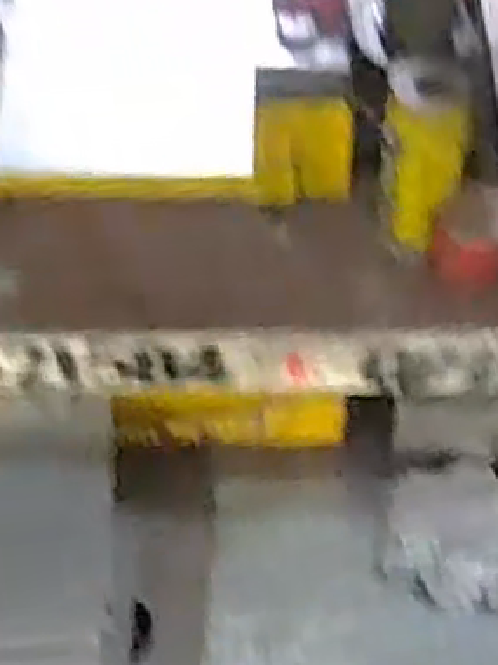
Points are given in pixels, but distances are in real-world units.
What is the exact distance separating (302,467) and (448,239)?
0.596 ft

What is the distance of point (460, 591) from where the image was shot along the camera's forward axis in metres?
0.590

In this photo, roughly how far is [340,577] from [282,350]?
5.65 inches

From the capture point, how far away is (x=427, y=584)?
59.0cm

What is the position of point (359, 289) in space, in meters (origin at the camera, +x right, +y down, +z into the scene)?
(0.057, -0.022, 0.564)

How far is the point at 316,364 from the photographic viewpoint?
58.0 centimetres

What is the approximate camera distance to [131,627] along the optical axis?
0.606 meters

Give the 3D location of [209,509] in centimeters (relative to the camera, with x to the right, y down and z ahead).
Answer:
(-2.3, 10.6, 65.2)

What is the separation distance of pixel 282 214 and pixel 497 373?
0.489 feet

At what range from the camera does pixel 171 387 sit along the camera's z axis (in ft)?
1.950

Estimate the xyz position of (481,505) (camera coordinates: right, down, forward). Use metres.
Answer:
(0.133, 0.099, 0.612)

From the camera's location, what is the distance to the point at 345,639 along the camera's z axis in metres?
0.599

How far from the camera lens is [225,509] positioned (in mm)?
651

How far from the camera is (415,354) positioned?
0.566m

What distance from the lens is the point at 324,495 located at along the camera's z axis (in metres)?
0.654
